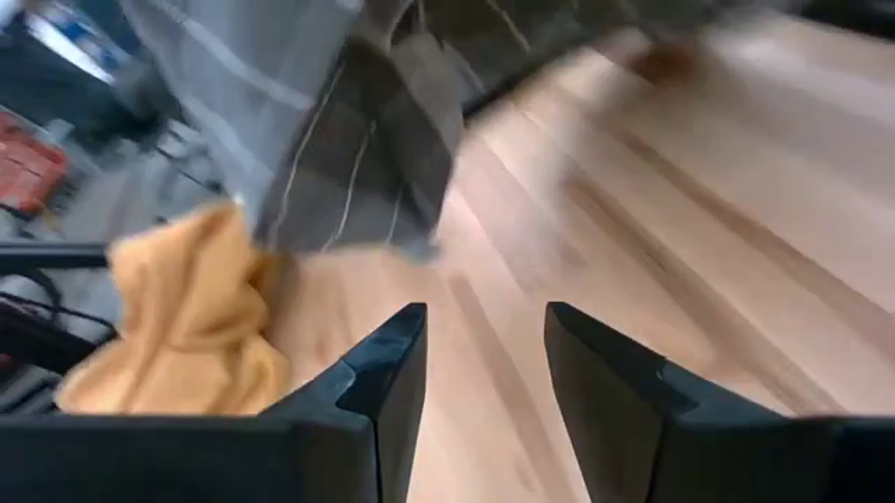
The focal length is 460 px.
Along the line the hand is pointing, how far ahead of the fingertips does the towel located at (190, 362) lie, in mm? Approx. 204 mm.
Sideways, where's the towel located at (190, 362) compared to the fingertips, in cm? For the towel located at (190, 362): 21.0 cm left.
